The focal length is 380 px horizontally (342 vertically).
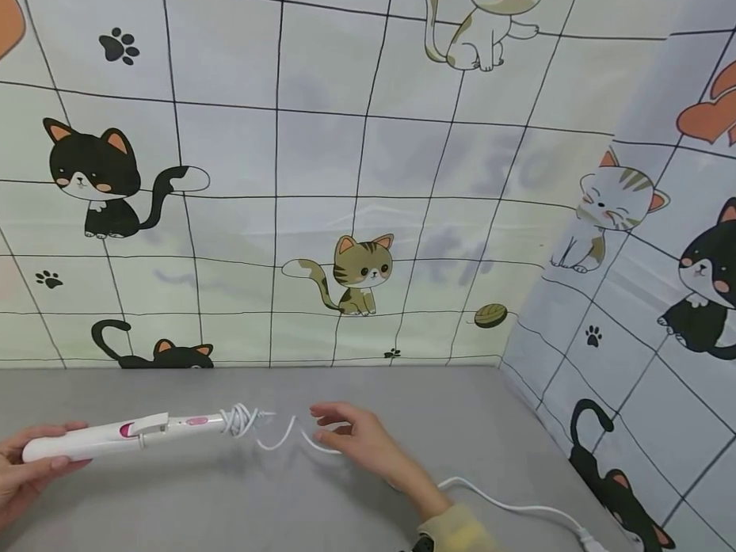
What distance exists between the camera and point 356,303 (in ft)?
2.13

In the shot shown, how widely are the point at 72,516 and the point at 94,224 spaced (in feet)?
1.32

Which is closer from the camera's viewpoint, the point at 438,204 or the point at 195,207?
the point at 195,207

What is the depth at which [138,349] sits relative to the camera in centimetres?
59.7

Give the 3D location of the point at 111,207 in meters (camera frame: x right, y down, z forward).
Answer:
(-0.334, -0.099, 0.451)

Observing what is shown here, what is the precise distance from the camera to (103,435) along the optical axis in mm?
407

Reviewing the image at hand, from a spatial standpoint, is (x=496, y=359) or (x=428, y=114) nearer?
(x=428, y=114)

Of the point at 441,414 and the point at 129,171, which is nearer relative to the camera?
the point at 129,171

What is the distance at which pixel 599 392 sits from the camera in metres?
0.58

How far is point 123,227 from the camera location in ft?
1.54

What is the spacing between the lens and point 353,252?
1.951 ft

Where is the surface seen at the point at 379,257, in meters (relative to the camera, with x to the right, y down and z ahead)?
(0.017, -0.034, 0.622)

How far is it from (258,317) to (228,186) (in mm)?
260

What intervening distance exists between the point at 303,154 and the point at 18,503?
573mm

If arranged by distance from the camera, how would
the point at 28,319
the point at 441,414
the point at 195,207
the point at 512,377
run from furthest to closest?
the point at 512,377, the point at 441,414, the point at 28,319, the point at 195,207

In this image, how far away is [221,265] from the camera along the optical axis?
540 mm

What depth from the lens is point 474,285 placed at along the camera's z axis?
2.351 ft

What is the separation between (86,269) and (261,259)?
0.25m

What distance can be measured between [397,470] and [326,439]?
0.10 meters

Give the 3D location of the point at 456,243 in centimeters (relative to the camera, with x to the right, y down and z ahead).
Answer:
(14.5, -6.0, 65.1)

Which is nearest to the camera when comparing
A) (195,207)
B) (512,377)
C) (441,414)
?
(195,207)

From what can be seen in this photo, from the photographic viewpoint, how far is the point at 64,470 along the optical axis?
387mm

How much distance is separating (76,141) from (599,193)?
0.66 meters
